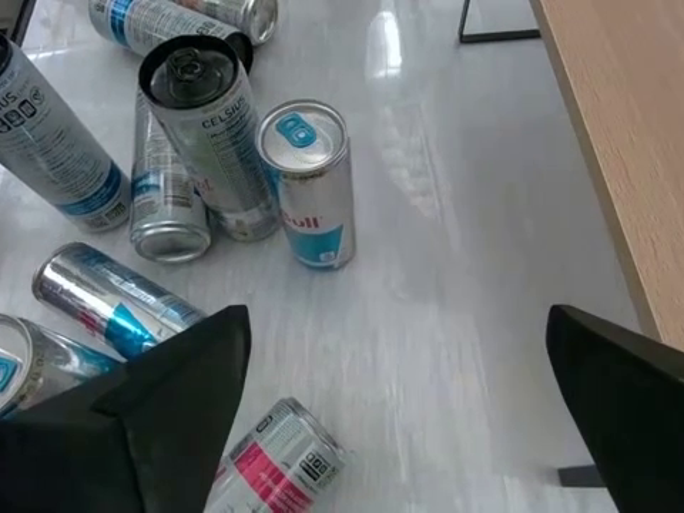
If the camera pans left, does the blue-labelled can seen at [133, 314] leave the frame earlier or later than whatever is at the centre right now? later
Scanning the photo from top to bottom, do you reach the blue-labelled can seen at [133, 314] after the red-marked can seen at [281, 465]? no
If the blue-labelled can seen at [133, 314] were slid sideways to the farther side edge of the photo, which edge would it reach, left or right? right
